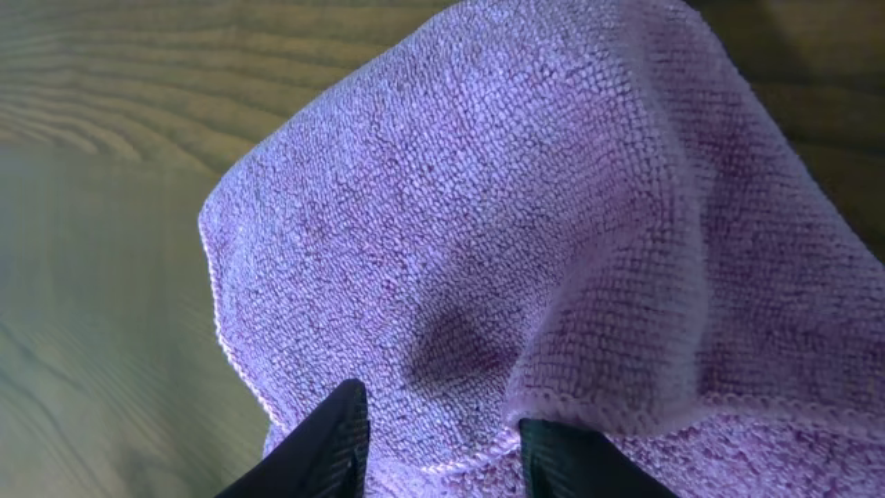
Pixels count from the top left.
What distance separates the purple cloth @ [530, 234] from the camera? Answer in cm. Roughly is fine.
About 11 cm

The purple cloth @ [530, 234]: left or right of the hand?
Right

wrist view, how much up or down to line the jaws with the purple cloth @ [530, 234]? Answer in cm. Roughly is fine.
Up by 3 cm

